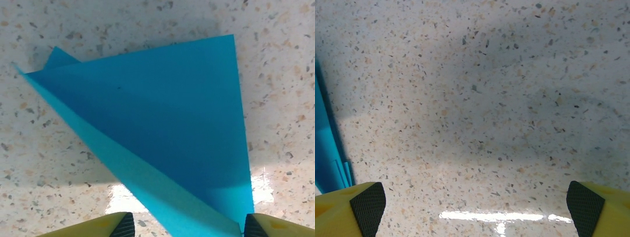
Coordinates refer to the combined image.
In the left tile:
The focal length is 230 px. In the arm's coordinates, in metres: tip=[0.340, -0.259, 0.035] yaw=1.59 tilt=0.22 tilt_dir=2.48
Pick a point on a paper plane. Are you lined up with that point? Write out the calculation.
Paper plane: at (169, 122)
Spot straight below the gripper: (184, 201)
Error right in the image ~ -0.006 m
Error up in the image ~ 0.038 m
Image right, in the arm's axes = (cos(yaw), sin(yaw)) = (cos(1.59), sin(1.59)) = (-0.019, 1.000)
Image up, in the arm's axes = (-sin(yaw), cos(yaw)) = (-1.000, -0.019)
Move = error right * image right + error up * image up = -0.006 * (-0.019, 1.000) + 0.038 * (-1.000, -0.019) = (-0.038, -0.007) m
Target = tip + move = (0.340, -0.259) + (-0.038, -0.007) = (0.302, -0.266) m
Distance to move = sqrt((-0.038)**2 + (-0.007)**2) = 0.039 m
Lined up (within 0.02 m)? 0.039 >= 0.02, so no
